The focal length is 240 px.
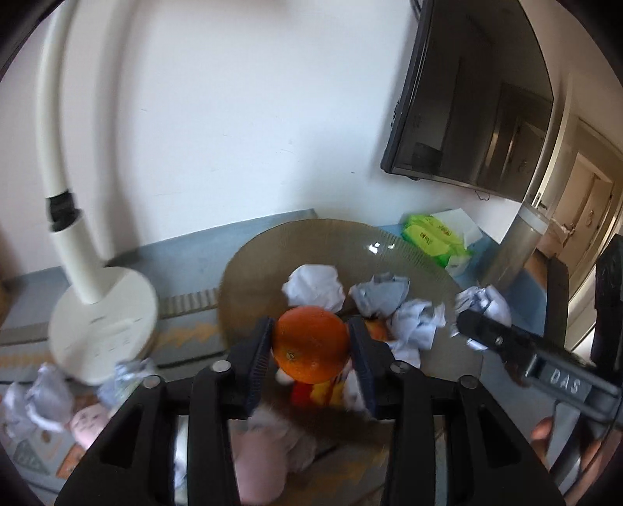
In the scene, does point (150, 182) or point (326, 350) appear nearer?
point (326, 350)

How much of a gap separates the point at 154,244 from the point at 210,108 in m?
0.193

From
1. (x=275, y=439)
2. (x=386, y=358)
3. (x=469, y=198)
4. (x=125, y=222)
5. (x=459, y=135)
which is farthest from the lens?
(x=469, y=198)

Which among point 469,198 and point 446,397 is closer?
point 446,397

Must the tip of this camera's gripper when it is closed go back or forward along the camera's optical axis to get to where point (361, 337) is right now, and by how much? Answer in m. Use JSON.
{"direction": "back", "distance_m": 0.033}

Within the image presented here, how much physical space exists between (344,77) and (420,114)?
0.112m

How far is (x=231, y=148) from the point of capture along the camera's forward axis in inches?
10.09

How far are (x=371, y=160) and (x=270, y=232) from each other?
0.734ft

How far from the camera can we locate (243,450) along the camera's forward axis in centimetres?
10.7

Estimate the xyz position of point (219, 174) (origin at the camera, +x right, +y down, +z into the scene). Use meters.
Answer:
(-0.112, -0.106, 0.272)

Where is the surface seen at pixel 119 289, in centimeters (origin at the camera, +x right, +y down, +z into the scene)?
(-22.4, 3.5, 21.6)

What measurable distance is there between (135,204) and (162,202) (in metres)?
0.037

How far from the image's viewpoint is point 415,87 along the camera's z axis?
198 millimetres

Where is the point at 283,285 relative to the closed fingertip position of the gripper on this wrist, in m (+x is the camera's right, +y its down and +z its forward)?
(-0.027, -0.007, 0.123)

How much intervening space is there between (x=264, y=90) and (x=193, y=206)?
171mm

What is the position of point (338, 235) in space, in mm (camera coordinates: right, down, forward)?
(37, -31, 303)

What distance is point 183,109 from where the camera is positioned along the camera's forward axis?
0.195 m

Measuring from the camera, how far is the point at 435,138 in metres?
0.259

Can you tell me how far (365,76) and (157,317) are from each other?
0.407 m

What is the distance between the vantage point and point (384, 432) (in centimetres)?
13.4

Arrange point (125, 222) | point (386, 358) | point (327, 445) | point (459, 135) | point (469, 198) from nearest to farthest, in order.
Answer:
point (386, 358) → point (327, 445) → point (125, 222) → point (459, 135) → point (469, 198)

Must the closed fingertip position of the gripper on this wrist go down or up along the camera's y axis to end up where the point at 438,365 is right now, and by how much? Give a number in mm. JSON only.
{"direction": "down", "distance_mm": 67}

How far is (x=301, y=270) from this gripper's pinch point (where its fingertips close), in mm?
119

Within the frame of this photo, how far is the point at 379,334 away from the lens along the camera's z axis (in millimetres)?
229

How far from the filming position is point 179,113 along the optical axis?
0.643 ft

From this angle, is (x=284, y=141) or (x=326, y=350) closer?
(x=326, y=350)

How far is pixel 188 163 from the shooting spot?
0.792ft
